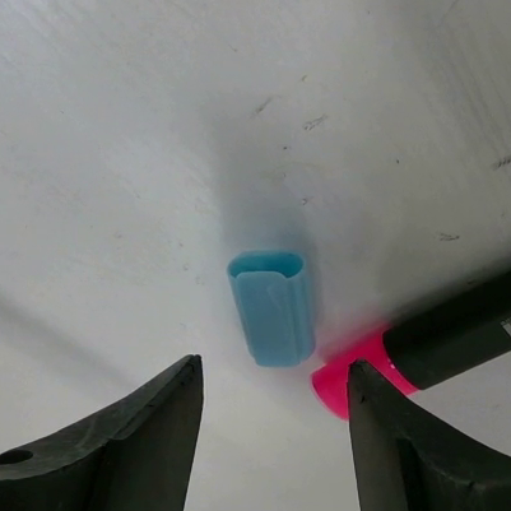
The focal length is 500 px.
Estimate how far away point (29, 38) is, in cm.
11.4
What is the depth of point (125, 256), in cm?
15.9
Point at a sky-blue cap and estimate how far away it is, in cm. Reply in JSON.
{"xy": [272, 287], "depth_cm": 14.1}
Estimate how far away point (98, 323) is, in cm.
18.3
